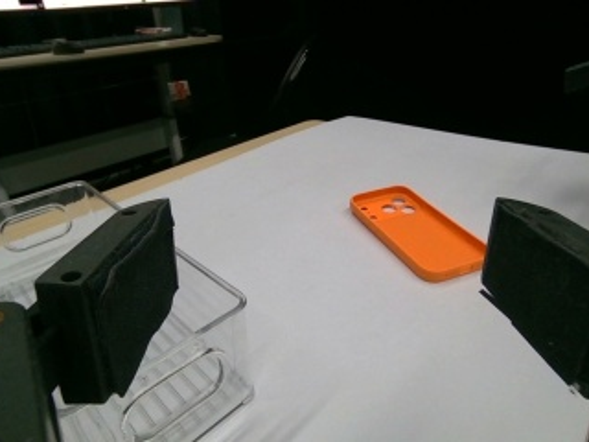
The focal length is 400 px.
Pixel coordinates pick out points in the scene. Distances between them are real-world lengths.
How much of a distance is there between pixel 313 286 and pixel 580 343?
267 millimetres

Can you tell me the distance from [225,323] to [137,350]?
0.122 meters

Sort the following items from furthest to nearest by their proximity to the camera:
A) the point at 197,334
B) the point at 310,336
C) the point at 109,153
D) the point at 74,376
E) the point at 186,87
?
the point at 186,87 > the point at 109,153 > the point at 310,336 > the point at 197,334 > the point at 74,376

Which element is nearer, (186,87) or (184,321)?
(184,321)

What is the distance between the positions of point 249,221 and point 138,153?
1597mm

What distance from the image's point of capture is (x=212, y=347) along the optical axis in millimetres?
203

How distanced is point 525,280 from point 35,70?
48.19 inches

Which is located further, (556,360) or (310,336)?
(310,336)

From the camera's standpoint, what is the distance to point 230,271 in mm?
361

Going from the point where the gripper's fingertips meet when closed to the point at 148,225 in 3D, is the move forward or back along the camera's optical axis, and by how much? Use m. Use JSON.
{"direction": "back", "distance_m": 0.021}

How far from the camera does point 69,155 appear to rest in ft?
5.397

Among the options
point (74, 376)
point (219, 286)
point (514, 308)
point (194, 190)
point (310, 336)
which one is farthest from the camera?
point (194, 190)

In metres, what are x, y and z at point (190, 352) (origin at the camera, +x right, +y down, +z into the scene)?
(-0.050, 0.064, 0.194)

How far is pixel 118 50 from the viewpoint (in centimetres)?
121.1

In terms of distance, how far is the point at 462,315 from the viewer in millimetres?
295

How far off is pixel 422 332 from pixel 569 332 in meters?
0.218

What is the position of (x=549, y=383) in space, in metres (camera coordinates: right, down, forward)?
(0.156, 0.100, 0.239)

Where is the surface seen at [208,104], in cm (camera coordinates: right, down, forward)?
(-49.2, -67.6, 232.0)

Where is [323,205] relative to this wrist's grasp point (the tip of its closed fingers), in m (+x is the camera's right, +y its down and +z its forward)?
(0.021, -0.020, 0.354)

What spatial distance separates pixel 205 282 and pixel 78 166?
5.528 ft

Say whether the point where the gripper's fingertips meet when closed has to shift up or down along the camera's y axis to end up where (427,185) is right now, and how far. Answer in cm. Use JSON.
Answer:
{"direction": "up", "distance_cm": 4.7}

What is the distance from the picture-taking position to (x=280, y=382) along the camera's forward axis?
253 mm

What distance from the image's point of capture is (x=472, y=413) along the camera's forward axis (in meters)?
0.226

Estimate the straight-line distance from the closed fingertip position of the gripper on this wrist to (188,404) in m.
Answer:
0.149

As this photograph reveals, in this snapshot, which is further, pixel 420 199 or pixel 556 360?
pixel 420 199

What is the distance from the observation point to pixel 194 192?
0.515 metres

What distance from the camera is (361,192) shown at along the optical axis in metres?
0.489
